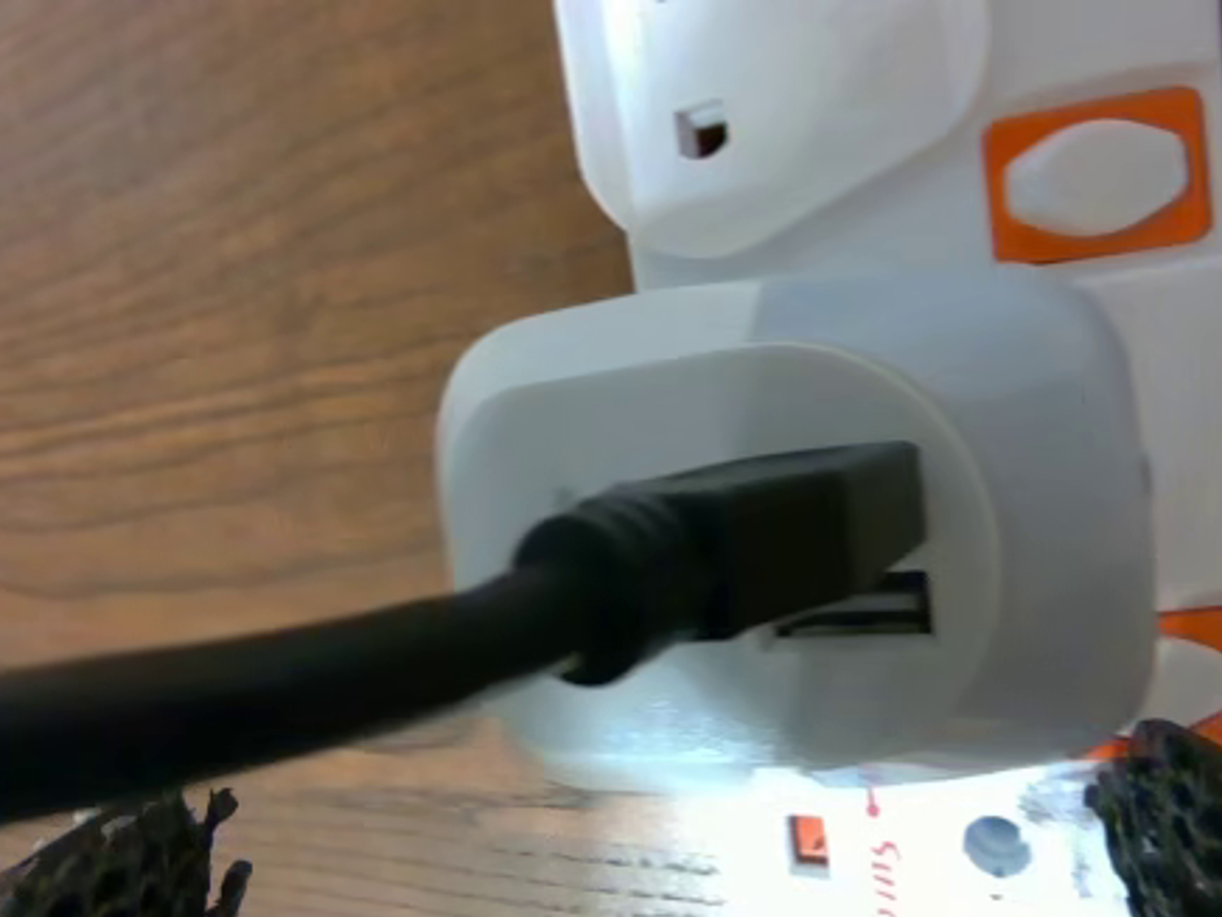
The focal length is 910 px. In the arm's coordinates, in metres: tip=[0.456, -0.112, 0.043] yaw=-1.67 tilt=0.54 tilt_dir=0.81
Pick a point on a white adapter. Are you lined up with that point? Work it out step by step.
White adapter: pixel (959, 363)
Where the gripper would land: (769, 691)
Gap right in the picture ≈ 0.031 m
Gap up in the picture ≈ 0.048 m
Picture right, in the arm's axes = (cos(yaw), sin(yaw)) = (cos(-1.67), sin(-1.67)) = (-0.099, -0.995)
Picture up, in the arm's axes = (-sin(yaw), cos(yaw)) = (0.995, -0.099)
Move = gap right × picture right + gap up × picture up = 0.031 × (-0.099, -0.995) + 0.048 × (0.995, -0.099) = (0.045, -0.036) m
Target = tip + move = (0.456, -0.112) + (0.045, -0.036) = (0.501, -0.148) m
Length of the move = √(0.045² + (-0.036)²) = 0.058 m
Lined up (within 0.02 m)? 0.058 ≥ 0.02, so no
